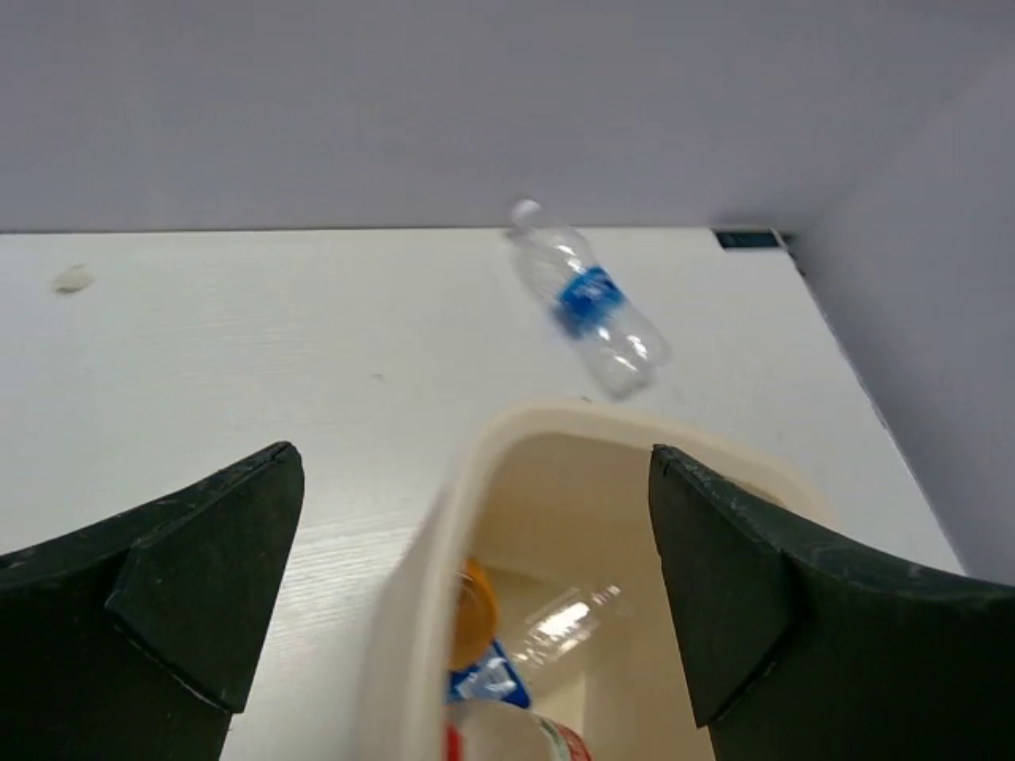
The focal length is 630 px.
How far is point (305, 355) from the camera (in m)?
0.552
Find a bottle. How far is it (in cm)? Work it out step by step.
Location: (622, 349)
Edge pixels: (512, 209), (648, 383)
Size in pixels = √((648 - 512)² + (383 - 209)²) = 221 px
True size ≈ 23.5 cm
Depth = focal length · true size / size in pixels = 630 · 23.5 / 221 = 67.0 cm
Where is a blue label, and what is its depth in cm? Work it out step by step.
Location: (590, 297)
Edge pixels: (571, 280), (601, 321)
Size in pixels = √((601 - 571)² + (321 - 280)²) = 51 px
True size ≈ 5.1 cm
Depth = focal length · true size / size in pixels = 630 · 5.1 / 51 = 63.0 cm
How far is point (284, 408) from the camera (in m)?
0.524
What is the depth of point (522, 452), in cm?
29.7
